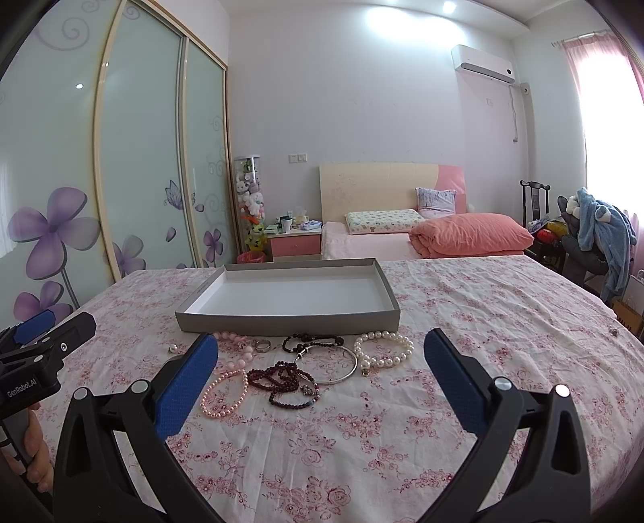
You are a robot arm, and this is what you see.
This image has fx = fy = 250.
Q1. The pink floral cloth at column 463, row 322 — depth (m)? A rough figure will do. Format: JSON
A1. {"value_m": 0.31}

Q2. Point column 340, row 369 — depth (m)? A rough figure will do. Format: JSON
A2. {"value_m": 0.26}

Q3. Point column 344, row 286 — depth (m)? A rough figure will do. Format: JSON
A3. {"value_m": 0.45}

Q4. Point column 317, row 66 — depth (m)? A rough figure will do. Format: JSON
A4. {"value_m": 1.89}

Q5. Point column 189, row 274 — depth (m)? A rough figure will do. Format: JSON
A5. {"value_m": 0.56}

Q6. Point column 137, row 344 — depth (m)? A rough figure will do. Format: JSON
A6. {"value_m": 0.29}

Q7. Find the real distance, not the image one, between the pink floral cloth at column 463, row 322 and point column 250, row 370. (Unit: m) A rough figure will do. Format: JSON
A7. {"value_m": 0.29}

